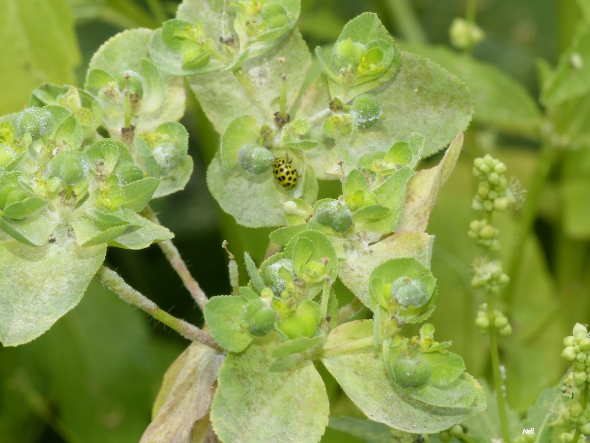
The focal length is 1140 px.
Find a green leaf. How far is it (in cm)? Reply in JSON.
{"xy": [383, 389], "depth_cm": 11.7}
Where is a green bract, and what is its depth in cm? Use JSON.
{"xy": [360, 57], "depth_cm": 12.9}
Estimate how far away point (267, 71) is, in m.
0.139
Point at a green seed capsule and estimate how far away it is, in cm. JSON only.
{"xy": [409, 292], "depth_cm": 11.3}
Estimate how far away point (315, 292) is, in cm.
11.9
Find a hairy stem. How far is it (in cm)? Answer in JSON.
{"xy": [153, 308], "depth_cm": 12.2}
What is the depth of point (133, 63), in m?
0.140
